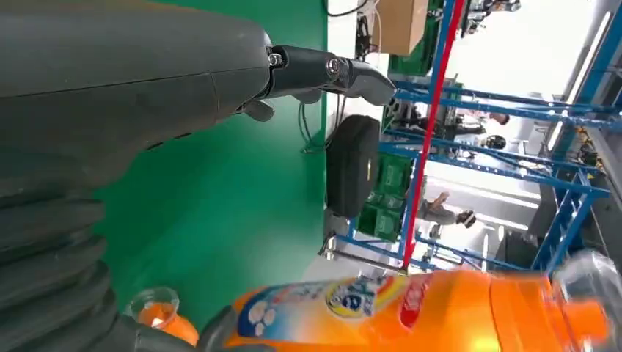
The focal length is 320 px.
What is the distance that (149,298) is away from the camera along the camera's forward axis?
402mm

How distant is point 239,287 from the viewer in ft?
2.013

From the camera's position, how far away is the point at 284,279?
0.813 metres
